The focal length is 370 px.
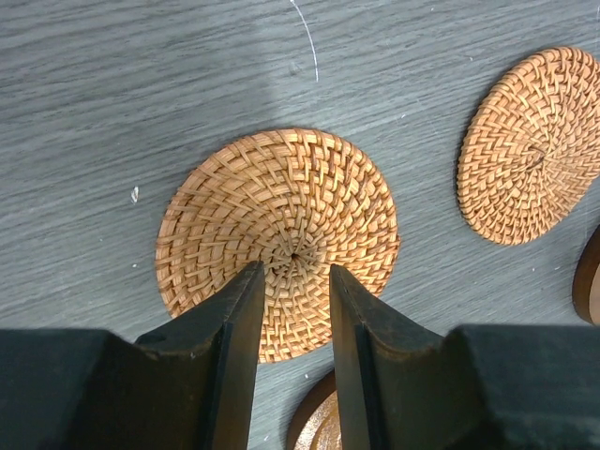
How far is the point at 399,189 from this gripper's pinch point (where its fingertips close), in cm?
6.1

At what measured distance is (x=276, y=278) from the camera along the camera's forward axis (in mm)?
155

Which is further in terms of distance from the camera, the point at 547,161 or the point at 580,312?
the point at 580,312

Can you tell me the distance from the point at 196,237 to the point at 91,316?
0.052m

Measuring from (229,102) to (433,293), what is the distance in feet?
0.476

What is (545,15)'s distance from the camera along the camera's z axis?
162 mm

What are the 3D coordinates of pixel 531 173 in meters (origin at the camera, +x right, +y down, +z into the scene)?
(0.117, -0.027, 0.184)

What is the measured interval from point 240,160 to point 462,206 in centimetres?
11.2

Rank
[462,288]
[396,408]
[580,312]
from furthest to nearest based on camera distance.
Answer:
[580,312]
[462,288]
[396,408]

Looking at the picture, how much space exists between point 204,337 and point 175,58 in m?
0.094

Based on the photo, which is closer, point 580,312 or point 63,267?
point 63,267

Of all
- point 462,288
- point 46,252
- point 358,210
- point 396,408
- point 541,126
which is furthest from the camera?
point 462,288

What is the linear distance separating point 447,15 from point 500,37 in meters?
0.030

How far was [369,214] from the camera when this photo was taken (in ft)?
0.521

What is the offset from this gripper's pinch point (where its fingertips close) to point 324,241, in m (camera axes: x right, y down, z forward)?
(0.013, -0.011, 0.007)

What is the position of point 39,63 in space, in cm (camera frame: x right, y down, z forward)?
(-7.8, -4.9, 10.9)

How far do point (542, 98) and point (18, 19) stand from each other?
0.206 metres

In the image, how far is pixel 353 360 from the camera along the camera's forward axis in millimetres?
82

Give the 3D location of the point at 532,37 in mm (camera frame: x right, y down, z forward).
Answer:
(104, -85, 164)

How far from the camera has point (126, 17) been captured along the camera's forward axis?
11.2 centimetres

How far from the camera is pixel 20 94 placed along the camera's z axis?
0.110m

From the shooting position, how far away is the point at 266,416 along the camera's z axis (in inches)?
7.51

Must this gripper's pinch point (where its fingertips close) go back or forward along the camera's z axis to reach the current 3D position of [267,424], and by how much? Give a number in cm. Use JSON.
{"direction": "forward", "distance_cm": 4.3}

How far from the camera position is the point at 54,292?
0.133m

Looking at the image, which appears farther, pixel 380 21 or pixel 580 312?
pixel 580 312

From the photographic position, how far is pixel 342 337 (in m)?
0.103

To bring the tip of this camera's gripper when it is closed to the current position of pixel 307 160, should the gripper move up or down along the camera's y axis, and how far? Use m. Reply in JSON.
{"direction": "up", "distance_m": 0.042}
